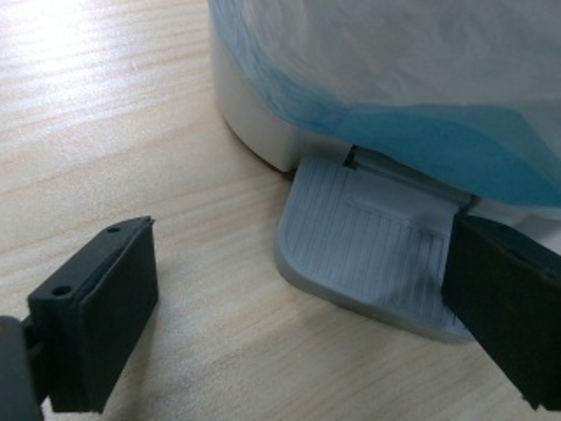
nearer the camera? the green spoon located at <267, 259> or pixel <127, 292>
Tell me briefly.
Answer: I don't see any green spoon in this image.
What's nearer the camera in this picture, pixel <28, 116> or the grey ribbed pedal located at <372, 241>? Reply in plain English.
Answer: The grey ribbed pedal located at <372, 241>, by the look of it.
